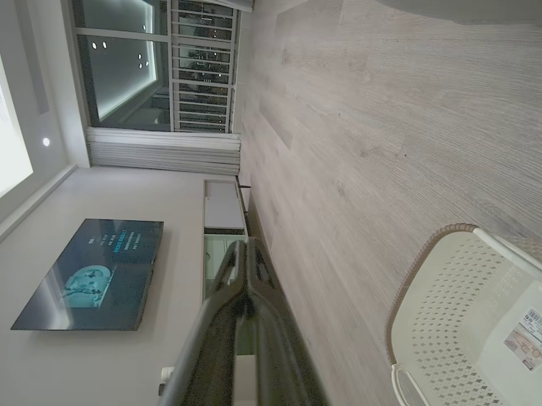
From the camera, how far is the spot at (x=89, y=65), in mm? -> 4007 mm, roughly.
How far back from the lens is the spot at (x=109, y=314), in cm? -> Its depth is about 170.2 cm.
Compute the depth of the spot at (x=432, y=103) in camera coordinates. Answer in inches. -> Maybe 26.4 in.
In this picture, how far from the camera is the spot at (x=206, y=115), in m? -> I'd estimate 4.311 m.
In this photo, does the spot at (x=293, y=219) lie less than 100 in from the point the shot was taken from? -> yes
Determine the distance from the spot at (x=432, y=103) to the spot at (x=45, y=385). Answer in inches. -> I get 81.9 in.
